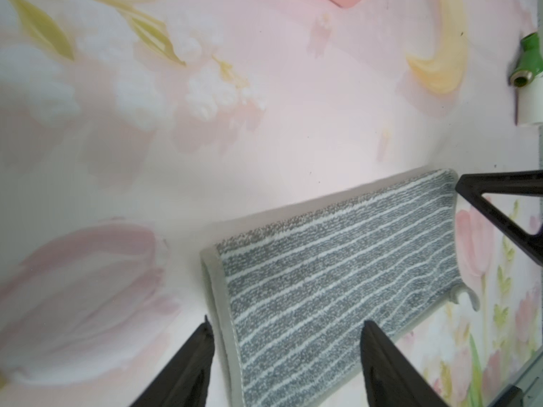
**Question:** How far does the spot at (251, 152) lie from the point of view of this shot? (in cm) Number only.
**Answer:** 15.3

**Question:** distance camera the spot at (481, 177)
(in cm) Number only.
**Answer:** 20.4

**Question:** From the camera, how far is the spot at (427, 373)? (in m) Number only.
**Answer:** 0.237

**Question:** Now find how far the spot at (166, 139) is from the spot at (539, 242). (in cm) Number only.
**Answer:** 26.9

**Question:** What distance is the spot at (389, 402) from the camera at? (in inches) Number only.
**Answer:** 2.9

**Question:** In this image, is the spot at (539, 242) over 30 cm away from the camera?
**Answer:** No.

